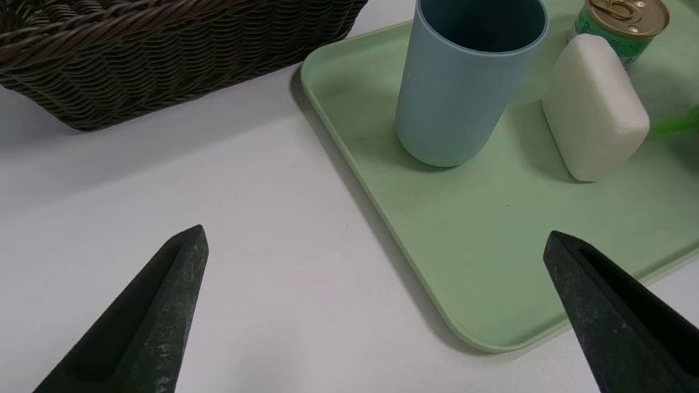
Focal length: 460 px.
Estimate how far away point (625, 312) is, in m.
0.089
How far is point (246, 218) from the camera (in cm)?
30.1
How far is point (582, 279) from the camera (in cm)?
10.4
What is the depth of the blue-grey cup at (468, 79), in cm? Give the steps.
Real size: about 6.5 cm
Endpoints: (404, 67), (515, 88)
Size in pixels = sqrt((515 - 404)^2 + (88 - 67)^2) = 113 px
Depth = focal length * real size / size in pixels = 460 * 6.5 / 113 = 26.5 cm
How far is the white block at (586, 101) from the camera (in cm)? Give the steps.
Real size: about 8.7 cm
Endpoints: (562, 53), (620, 166)
Size in pixels = sqrt((620 - 562)^2 + (166 - 53)^2) = 127 px
Depth = focal length * real size / size in pixels = 460 * 8.7 / 127 = 31.5 cm
